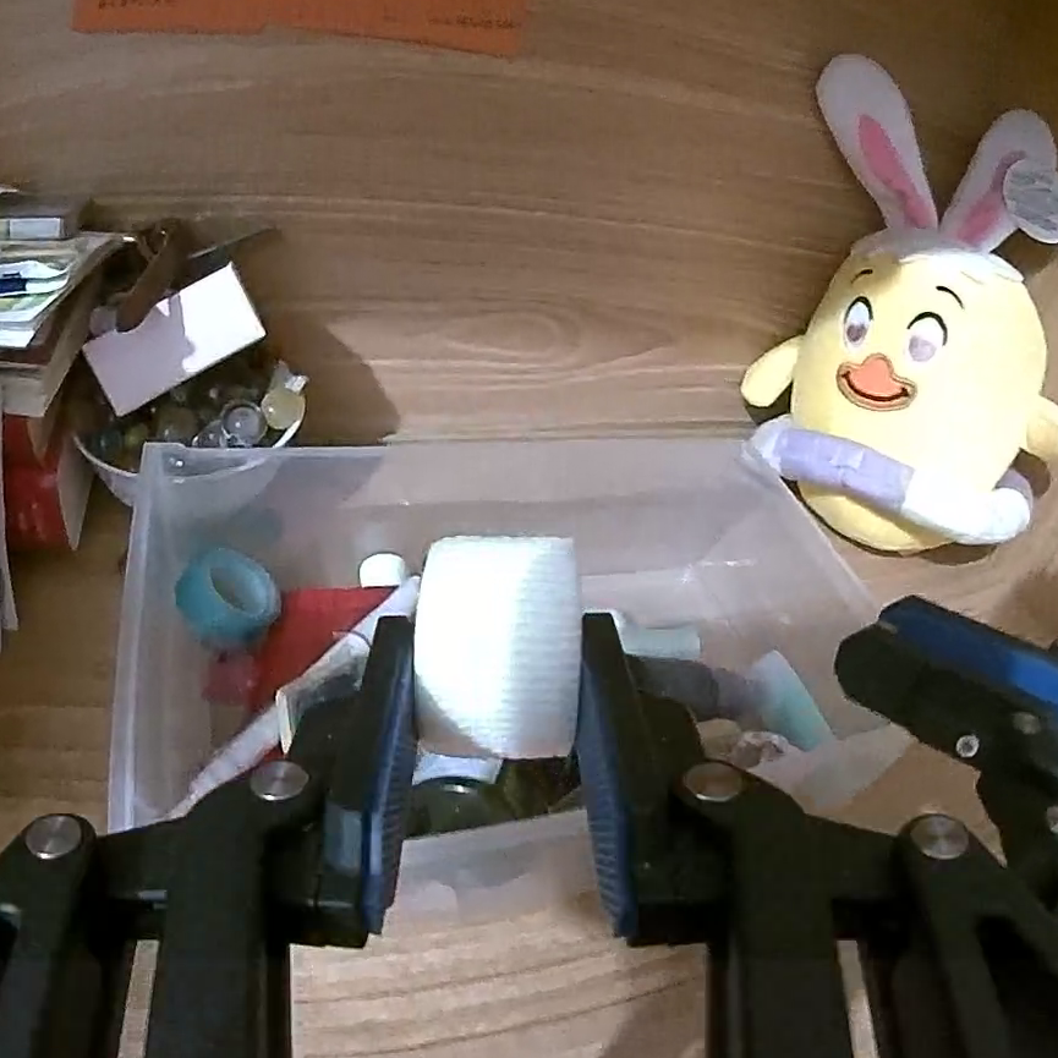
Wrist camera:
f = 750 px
Would someone who claims the yellow chick plush lies left of the image centre be mistaken?
Yes.
Tap the yellow chick plush on its left side, camera view. Does the yellow chick plush end up closer or farther, relative to the white tape roll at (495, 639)?
Farther.
Reading the image from its top edge downward, does the white tape roll come after the yellow chick plush?
Yes.
Suppose you skip the yellow chick plush except when it is farther from the camera than the white tape roll. Do you skip the yellow chick plush?
No.
